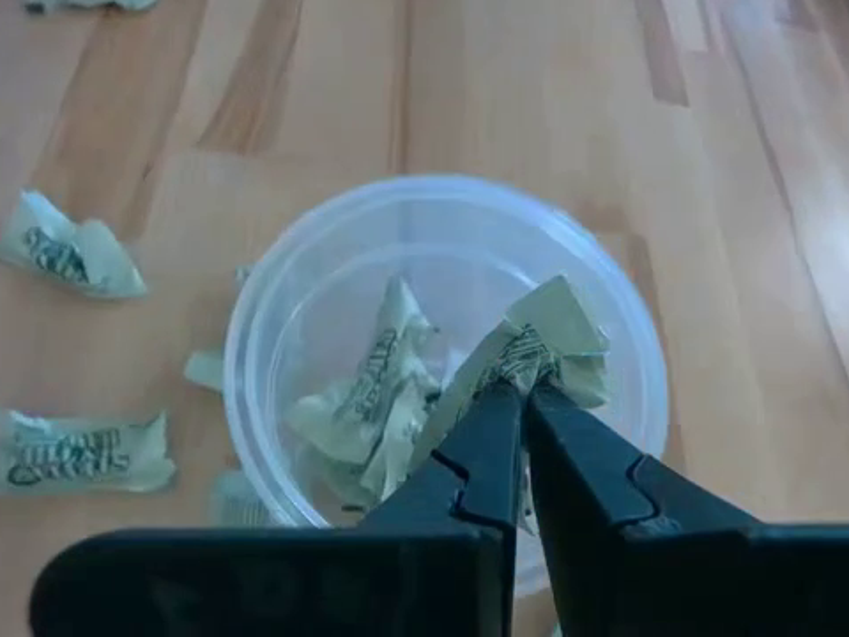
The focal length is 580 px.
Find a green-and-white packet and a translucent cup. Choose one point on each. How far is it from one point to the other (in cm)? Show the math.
Green-and-white packet: pixel (48, 457), depth ≈ 17.3 cm
Translucent cup: pixel (476, 241), depth ≈ 17.4 cm
Offset in the image plane ≈ 14.5 cm
Depth offset = 17.4 − 17.3 = 0.1 cm
Total distance = √(offset in the image plane² + depth offset²) = √(14.5² + 0.1²) = 14.5 cm
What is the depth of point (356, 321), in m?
0.17
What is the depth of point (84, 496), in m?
0.18
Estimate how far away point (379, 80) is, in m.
0.28
